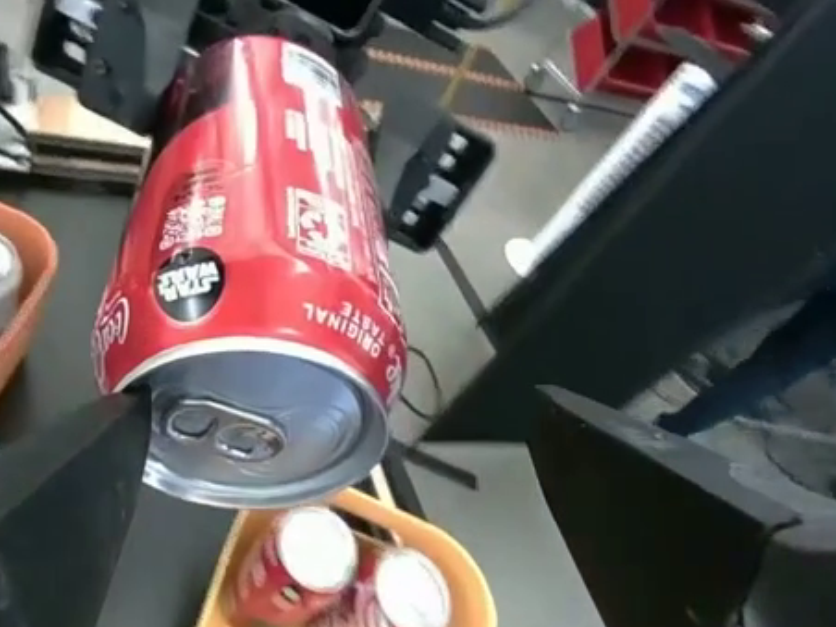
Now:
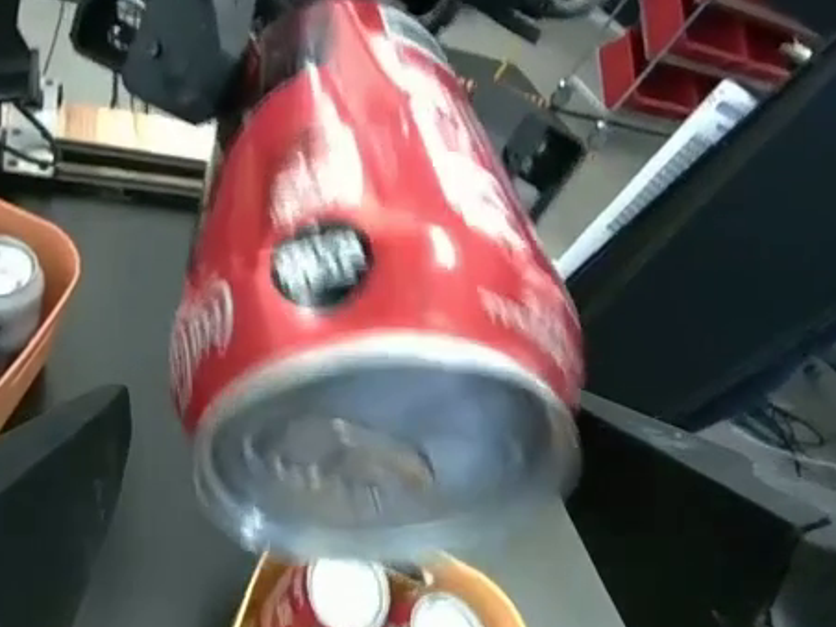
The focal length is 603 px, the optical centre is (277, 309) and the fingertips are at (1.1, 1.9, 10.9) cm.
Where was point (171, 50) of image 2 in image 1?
[116, 71]
